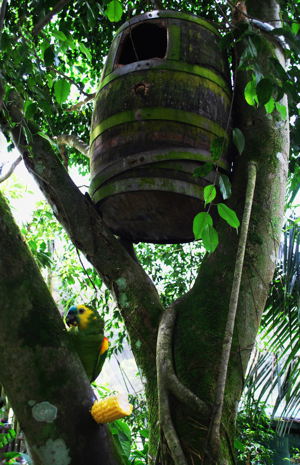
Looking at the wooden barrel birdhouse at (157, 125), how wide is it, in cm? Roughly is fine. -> Roughly 46cm.
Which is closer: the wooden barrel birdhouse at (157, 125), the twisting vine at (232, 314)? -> Going with the twisting vine.
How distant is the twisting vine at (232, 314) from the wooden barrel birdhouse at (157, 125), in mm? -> It's about 689mm.
